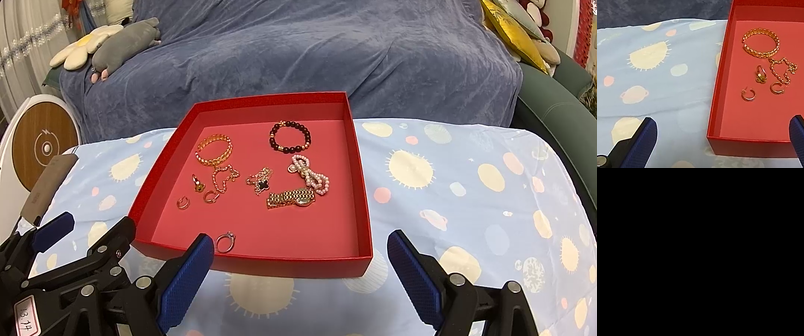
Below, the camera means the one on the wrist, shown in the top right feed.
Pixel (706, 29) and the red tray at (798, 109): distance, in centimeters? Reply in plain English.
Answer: The 3D distance between pixel (706, 29) and the red tray at (798, 109) comes to 20 centimeters.
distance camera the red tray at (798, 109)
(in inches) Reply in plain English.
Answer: Along the camera's viewing axis, the red tray at (798, 109) is 8 inches out.
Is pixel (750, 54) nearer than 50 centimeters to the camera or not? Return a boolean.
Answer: true
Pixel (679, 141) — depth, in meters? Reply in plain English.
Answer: Along the camera's viewing axis, pixel (679, 141) is 0.21 meters out.
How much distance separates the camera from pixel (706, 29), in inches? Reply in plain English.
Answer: The z-distance from the camera to pixel (706, 29) is 13 inches.
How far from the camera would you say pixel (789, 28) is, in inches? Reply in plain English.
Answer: The camera sees pixel (789, 28) at a depth of 12 inches.
